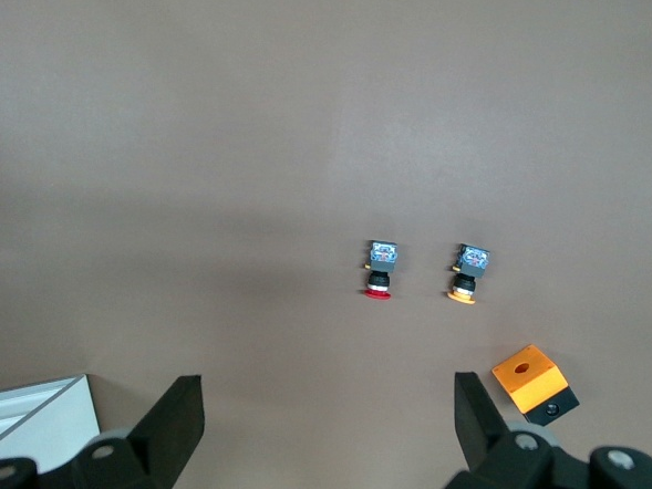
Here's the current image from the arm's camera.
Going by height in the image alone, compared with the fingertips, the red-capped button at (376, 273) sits higher.
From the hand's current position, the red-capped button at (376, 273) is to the right.
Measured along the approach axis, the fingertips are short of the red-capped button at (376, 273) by 42 cm.
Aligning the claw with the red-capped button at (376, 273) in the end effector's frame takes 4 cm to the right and 6 cm down.
